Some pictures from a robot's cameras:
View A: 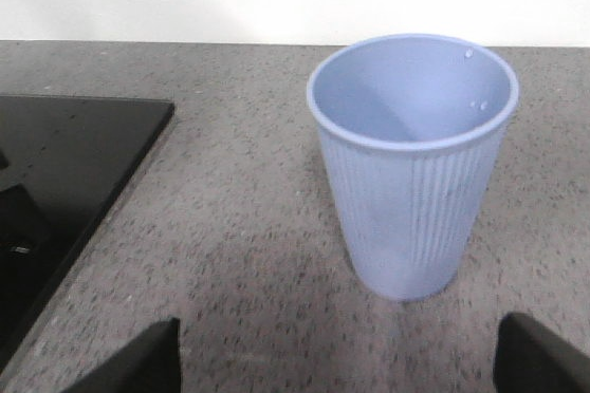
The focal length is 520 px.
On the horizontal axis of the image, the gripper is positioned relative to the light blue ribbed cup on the left.
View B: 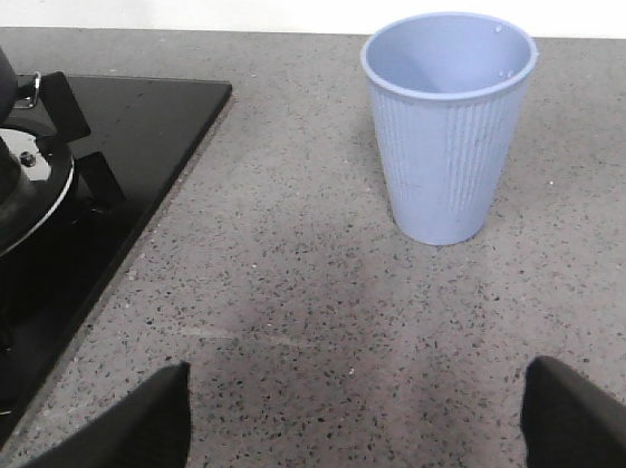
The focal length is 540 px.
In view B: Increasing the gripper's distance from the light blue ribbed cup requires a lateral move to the left.
